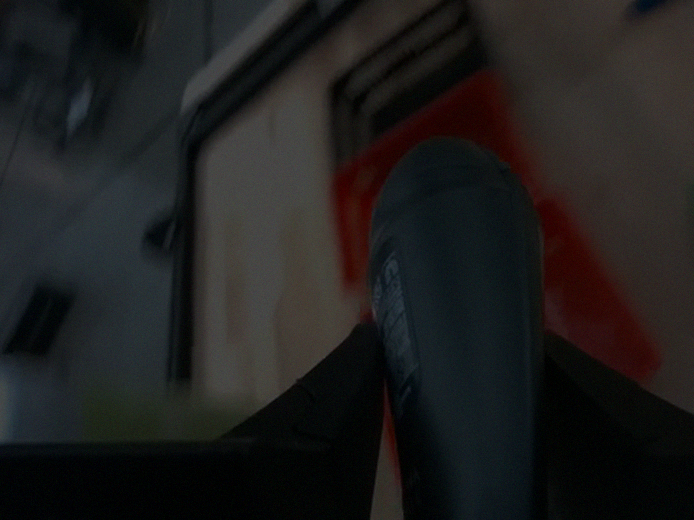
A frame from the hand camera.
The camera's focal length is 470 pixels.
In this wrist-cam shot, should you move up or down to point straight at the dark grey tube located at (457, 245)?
up

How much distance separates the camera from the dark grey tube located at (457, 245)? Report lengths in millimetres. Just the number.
78

